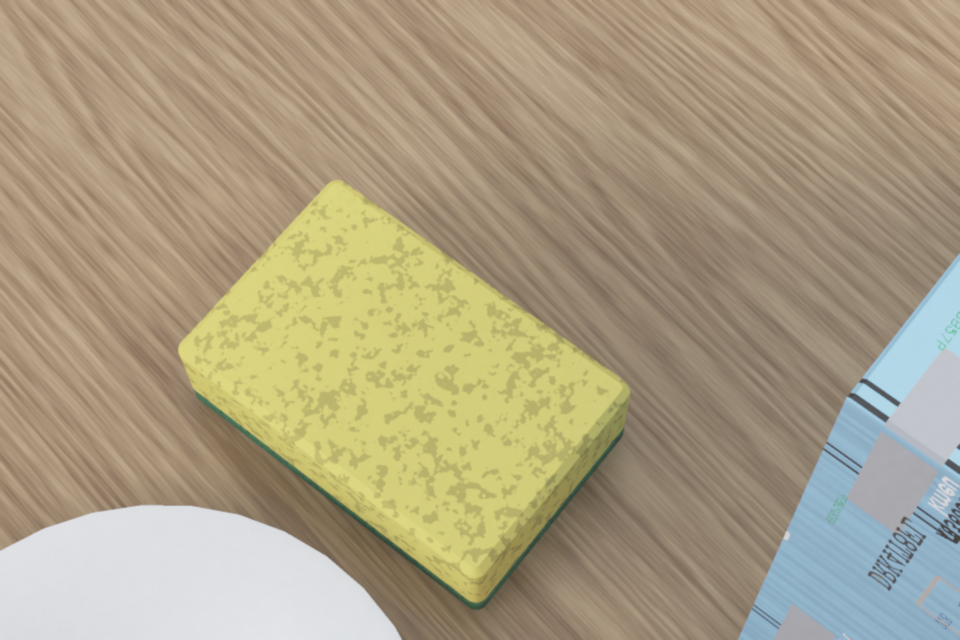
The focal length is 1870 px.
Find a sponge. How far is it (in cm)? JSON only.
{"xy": [406, 391], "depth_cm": 46.7}
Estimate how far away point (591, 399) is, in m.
0.466
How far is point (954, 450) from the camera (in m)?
0.275
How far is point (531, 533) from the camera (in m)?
0.469
